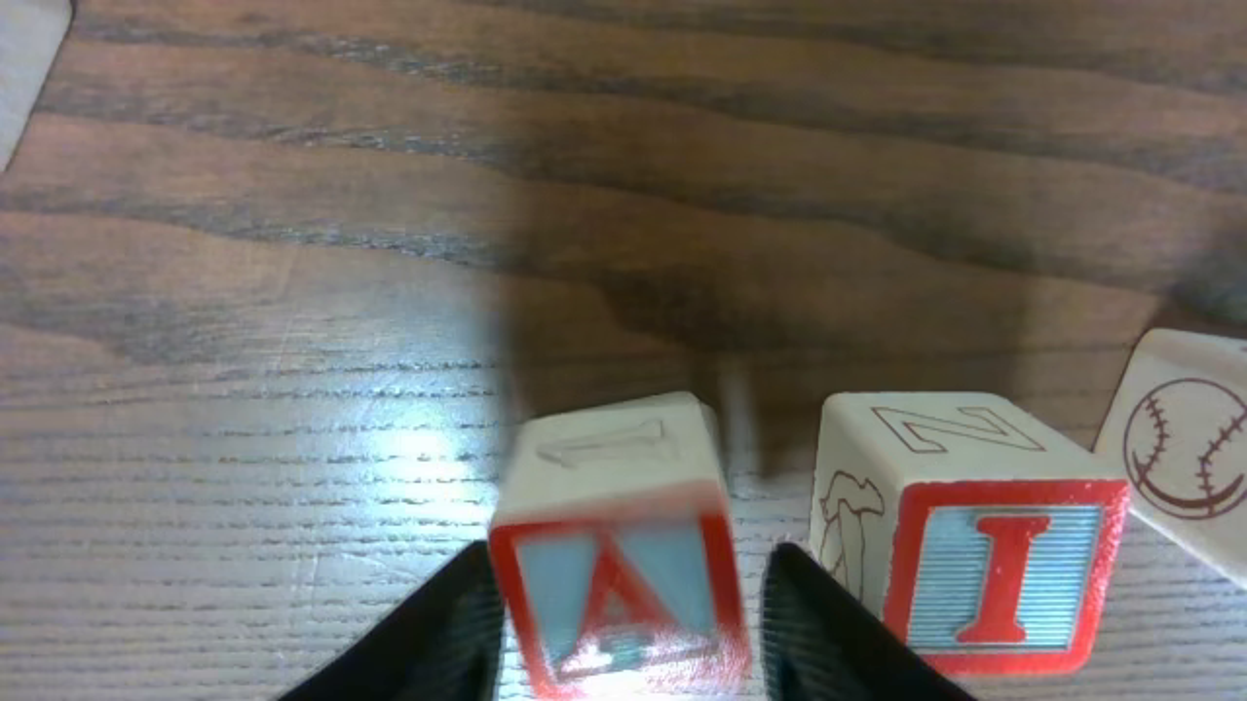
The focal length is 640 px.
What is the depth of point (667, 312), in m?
0.10
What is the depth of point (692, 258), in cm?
9.9
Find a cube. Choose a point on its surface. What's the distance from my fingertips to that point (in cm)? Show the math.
Where the fingertips would meet: pixel (622, 575), depth ≈ 9.5 cm
Cube: pixel (1171, 441), depth ≈ 9.4 cm
Forward = object depth - fingertip depth = 9.4 - 9.5 = -0.1 cm
Right of the fingertips ≈ 8.3 cm
Down from the fingertips ≈ -2.0 cm
Distance = √(forward² + right² + down²) = √((-0.1)² + 8.3² + (-2.0)²) = 8.5 cm
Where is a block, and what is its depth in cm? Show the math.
Pixel: (612, 522)
Opposite edges: (497, 571), (730, 537)
Span in pixels = √((730 - 497)² + (571 - 537)²) = 235 px
Physical span ≈ 2.8 cm
Distance = focal length × physical span / span in pixels = 640 × 2.8 / 235 = 7.6 cm
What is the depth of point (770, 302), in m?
0.10
